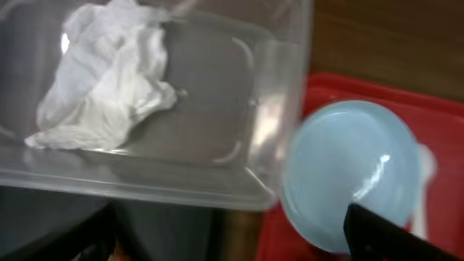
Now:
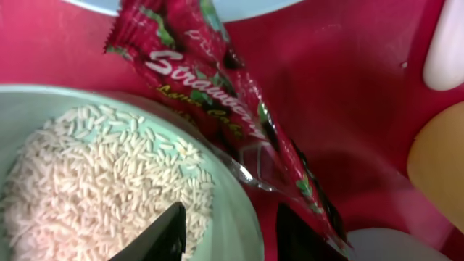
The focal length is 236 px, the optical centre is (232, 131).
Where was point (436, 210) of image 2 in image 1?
out of view
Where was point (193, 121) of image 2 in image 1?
out of view
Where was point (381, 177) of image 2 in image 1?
out of view
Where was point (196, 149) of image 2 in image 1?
out of view
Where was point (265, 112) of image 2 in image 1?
out of view
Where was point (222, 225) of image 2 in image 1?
out of view
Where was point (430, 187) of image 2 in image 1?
out of view
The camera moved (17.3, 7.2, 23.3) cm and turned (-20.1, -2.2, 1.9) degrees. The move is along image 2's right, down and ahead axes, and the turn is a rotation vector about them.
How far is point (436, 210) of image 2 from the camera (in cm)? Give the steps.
In image 1: out of view, so can't triangulate
Estimated depth ≈ 14.4 cm
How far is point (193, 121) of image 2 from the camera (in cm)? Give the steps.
In image 1: out of view, so can't triangulate
Estimated depth ≈ 9.7 cm
